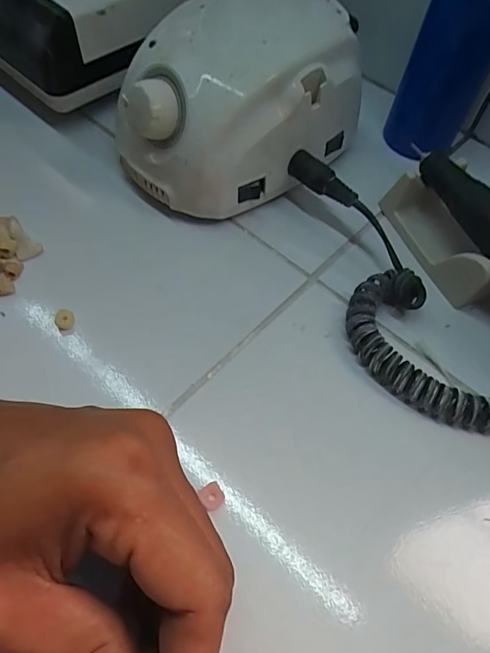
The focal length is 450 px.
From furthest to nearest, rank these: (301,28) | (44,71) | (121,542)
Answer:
(44,71), (301,28), (121,542)

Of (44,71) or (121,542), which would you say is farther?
(44,71)

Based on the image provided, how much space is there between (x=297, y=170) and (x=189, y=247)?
0.09 metres

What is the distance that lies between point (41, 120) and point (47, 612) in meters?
0.30

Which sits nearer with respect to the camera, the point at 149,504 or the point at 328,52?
the point at 149,504

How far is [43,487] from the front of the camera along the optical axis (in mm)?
125

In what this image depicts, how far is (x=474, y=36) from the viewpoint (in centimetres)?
28.0

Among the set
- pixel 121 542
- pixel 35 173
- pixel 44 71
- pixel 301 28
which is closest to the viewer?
pixel 121 542

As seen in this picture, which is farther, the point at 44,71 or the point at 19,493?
the point at 44,71

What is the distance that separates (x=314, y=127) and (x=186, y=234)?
10.1 cm

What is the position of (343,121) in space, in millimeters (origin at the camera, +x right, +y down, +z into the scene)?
(62, -128, 294)

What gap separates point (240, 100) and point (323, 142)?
69mm

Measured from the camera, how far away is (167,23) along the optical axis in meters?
0.26

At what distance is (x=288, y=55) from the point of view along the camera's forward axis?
25.1cm

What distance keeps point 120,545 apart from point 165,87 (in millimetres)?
216

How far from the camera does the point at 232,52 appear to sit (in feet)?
0.81

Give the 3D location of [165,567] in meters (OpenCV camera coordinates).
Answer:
(-0.023, 0.069, 0.125)

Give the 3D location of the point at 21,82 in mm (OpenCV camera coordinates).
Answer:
(-141, -153, 300)

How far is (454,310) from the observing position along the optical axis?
26.4 centimetres

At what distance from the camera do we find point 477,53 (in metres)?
0.29

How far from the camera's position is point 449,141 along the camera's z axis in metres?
0.33

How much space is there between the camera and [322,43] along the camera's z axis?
260mm

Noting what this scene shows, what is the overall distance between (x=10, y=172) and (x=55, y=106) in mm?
88
